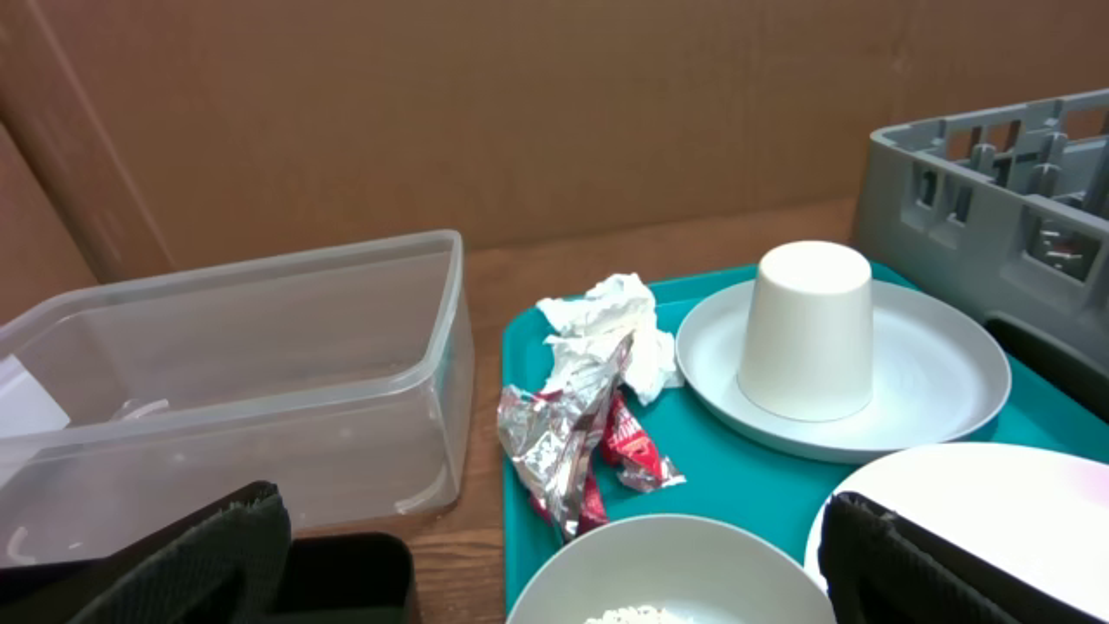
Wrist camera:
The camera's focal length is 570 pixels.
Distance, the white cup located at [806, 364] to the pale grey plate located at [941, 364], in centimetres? Roughly 11.2 cm in a straight line.
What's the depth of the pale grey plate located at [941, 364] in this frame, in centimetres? It's about 34.7 cm away.
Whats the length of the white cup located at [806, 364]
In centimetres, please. Roughly 10.2 cm.
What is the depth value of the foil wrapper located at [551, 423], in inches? Around 11.5 in.
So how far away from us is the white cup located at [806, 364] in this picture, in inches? Approximately 12.0 in.
